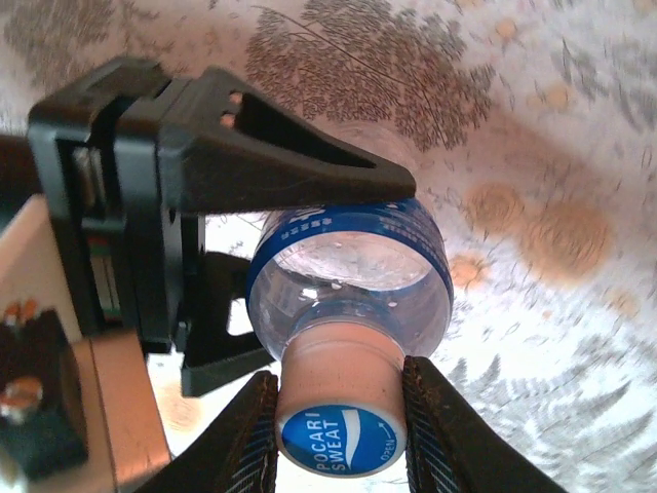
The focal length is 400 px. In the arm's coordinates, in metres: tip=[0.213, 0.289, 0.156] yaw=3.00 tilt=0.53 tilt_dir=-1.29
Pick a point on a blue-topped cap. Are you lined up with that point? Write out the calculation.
Blue-topped cap: pixel (342, 437)
Where the gripper would land: (338, 384)
Error right in the picture ≈ 0.003 m
Error up in the picture ≈ -0.008 m
Picture right, in the arm's axes = (cos(yaw), sin(yaw)) = (cos(3.00), sin(3.00)) = (-0.990, 0.141)
Picture up, in the arm's axes = (-sin(yaw), cos(yaw)) = (-0.141, -0.990)
Move = error right × picture right + error up × picture up = 0.003 × (-0.990, 0.141) + (-0.008) × (-0.141, -0.990) = (-0.002, 0.008) m
Target = tip + move = (0.213, 0.289) + (-0.002, 0.008) = (0.211, 0.297) m
Distance to move = √((-0.002)² + 0.008²) = 0.008 m
Lined up (within 0.02 m)? 0.008 < 0.02, so yes
